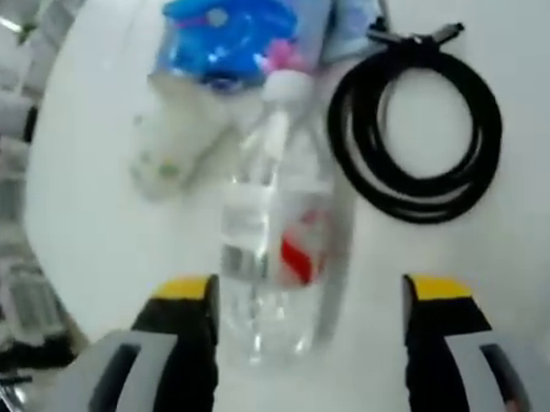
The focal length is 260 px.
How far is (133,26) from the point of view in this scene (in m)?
0.296

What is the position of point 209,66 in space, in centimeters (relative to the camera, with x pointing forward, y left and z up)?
(18.4, 5.5, 10.7)

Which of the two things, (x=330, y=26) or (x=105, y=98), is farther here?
(x=105, y=98)

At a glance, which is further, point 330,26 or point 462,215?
point 330,26

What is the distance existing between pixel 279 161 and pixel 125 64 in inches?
12.54

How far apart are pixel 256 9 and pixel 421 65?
11.7 centimetres

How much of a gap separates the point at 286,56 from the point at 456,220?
0.483 ft

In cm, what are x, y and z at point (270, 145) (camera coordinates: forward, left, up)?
(13.2, 0.2, 3.1)

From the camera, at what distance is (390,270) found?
14.6 cm

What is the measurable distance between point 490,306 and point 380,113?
14.5 cm

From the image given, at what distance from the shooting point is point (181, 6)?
15.7cm

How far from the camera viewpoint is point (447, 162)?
0.427 ft

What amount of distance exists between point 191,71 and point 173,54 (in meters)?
0.029

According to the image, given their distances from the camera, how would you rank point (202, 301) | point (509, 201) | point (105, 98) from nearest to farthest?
point (202, 301) < point (509, 201) < point (105, 98)

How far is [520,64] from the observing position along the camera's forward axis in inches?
3.95

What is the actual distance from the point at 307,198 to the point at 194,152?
95 millimetres

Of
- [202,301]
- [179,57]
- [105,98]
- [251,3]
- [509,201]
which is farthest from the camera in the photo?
[105,98]

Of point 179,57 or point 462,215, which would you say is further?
point 179,57

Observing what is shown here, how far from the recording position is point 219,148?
0.661 feet

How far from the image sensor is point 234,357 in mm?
194

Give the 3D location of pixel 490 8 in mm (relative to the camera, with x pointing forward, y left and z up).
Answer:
(105, -161, 144)

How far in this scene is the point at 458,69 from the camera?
113mm

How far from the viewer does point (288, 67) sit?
0.502ft
